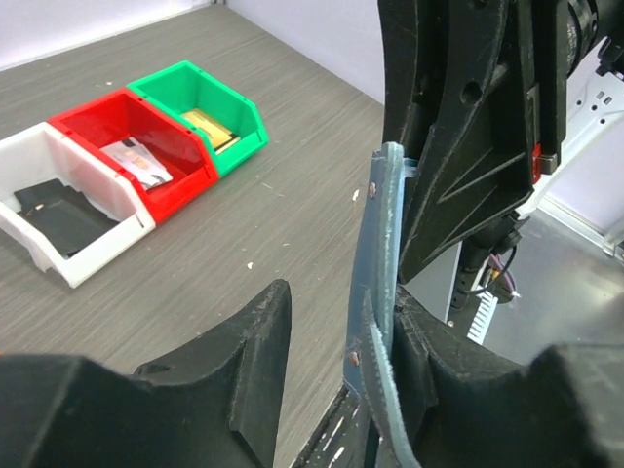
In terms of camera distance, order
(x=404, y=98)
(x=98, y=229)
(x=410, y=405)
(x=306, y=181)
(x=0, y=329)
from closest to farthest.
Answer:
(x=410, y=405) → (x=404, y=98) → (x=0, y=329) → (x=98, y=229) → (x=306, y=181)

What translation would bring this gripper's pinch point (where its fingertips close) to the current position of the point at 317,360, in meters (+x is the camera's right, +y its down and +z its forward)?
(0.000, 0.137, 0.372)

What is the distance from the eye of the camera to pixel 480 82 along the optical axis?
0.154 metres

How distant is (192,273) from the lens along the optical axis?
21.76 inches

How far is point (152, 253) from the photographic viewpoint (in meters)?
0.556

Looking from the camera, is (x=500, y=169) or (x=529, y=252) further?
(x=529, y=252)

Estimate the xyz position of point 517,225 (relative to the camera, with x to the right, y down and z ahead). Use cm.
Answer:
(28.0, -1.1, 55.5)

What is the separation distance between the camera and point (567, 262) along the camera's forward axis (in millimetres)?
745

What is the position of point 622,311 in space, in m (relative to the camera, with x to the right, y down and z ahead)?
(0.550, 0.137, 0.701)

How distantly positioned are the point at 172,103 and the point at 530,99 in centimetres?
63.1

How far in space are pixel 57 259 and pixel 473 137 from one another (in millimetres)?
448

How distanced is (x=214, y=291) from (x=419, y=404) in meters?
0.490

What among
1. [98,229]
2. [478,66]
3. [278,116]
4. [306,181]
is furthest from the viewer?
[278,116]

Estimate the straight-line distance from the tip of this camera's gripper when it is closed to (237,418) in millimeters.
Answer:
81

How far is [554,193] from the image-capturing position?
835 mm

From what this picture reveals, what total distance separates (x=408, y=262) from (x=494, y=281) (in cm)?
56.6

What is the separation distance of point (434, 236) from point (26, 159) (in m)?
0.552

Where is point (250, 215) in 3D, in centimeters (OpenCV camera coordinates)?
(-9.0, -2.7, 63.2)

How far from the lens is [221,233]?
60.2 cm

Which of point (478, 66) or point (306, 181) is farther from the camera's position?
point (306, 181)

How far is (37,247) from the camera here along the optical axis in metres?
0.456

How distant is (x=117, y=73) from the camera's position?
2.469 feet

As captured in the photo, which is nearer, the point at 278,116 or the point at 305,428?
the point at 305,428

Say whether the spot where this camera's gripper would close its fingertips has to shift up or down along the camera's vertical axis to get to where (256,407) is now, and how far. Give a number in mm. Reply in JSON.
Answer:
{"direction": "down", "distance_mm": 17}

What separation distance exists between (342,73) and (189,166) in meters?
0.467

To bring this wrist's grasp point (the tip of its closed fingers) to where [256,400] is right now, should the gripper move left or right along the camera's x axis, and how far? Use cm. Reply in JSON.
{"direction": "left", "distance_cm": 1.9}

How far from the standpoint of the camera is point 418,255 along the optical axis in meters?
0.176
